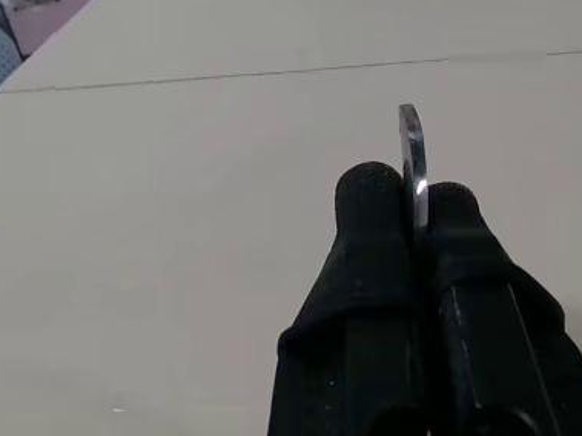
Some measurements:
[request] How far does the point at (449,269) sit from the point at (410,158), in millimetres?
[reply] 17 mm
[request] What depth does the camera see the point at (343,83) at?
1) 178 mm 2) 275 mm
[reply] 2)
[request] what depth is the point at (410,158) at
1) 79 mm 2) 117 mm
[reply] 1)
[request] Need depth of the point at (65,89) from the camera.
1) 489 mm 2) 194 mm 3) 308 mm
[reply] 1)
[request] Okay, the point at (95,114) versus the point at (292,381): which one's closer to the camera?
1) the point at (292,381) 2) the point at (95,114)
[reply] 1)
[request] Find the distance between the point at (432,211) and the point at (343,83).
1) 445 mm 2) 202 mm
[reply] 2)
